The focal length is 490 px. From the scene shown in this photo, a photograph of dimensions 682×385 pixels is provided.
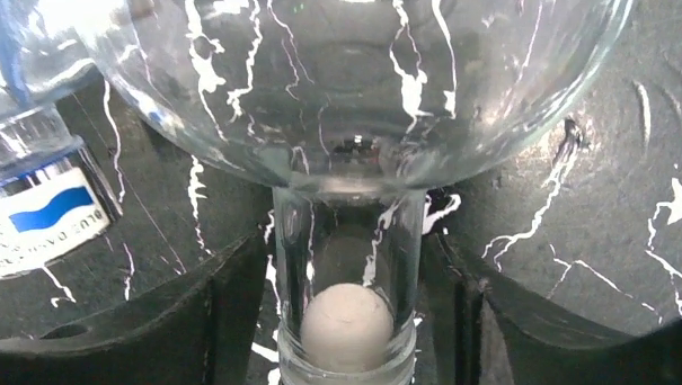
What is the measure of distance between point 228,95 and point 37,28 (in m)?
0.038

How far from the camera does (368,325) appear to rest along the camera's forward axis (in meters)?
0.121

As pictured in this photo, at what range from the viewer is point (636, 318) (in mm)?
159

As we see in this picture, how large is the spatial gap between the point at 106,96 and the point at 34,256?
2.44 inches

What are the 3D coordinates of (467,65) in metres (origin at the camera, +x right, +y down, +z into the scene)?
(0.022, -0.022, 0.083)

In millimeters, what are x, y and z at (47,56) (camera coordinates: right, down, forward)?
(-56, -26, 96)

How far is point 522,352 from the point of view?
0.202 feet

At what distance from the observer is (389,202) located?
0.114m

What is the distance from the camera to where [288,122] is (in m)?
0.090

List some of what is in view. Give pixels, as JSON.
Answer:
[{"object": "clear glass wine bottle", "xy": [356, 47]}]

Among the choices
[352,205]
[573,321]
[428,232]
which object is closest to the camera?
[573,321]

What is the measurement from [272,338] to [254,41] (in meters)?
0.131

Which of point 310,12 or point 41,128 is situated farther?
point 41,128

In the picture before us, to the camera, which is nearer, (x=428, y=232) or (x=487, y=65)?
(x=487, y=65)

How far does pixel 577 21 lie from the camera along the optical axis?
8.3cm

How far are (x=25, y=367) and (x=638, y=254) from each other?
16.0cm

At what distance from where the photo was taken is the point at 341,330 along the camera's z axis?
0.396 feet

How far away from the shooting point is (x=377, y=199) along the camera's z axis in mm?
112
